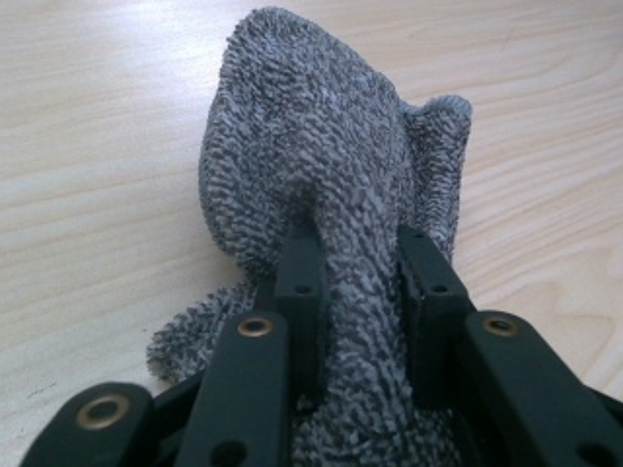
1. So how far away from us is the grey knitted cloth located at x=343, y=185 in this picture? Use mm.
The grey knitted cloth located at x=343, y=185 sits about 91 mm away.
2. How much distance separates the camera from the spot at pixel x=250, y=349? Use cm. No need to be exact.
It's 6 cm away.
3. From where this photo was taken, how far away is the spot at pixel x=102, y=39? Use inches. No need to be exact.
Roughly 8 in.
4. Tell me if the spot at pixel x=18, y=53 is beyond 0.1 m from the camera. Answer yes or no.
yes
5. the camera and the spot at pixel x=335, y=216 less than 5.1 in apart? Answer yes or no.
yes
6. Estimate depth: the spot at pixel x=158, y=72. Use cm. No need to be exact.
19 cm.
